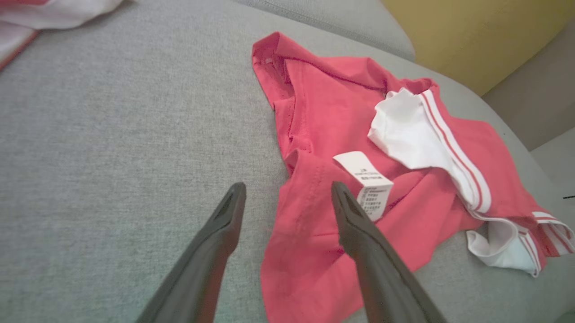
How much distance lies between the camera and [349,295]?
0.12 meters

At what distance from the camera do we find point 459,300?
182mm

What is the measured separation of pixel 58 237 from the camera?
9.8 centimetres

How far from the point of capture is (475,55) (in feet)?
2.01

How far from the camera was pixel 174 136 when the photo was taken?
0.14 metres

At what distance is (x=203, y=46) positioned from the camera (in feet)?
0.65

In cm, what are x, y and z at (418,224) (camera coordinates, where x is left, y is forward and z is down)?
(-10.0, 16.6, 4.1)

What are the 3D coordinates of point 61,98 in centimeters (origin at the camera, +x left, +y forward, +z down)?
(13.7, 12.5, -4.5)

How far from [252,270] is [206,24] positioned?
9.31 inches

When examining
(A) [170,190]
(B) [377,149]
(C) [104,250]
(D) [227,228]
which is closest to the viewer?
(D) [227,228]

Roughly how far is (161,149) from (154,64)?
7.8 cm

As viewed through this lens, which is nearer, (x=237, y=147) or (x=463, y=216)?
(x=237, y=147)

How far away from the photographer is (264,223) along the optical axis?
0.14 meters

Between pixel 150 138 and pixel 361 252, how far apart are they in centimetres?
13.4

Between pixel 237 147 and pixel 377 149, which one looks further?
pixel 377 149

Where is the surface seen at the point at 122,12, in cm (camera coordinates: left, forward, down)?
(14.5, 18.4, -14.0)

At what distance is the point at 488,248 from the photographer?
209 mm

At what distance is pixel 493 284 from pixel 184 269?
29.3 centimetres

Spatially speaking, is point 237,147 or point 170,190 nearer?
point 170,190

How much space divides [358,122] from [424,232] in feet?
0.33

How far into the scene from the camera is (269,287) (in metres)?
0.12

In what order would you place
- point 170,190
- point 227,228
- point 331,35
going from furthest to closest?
point 331,35 → point 170,190 → point 227,228
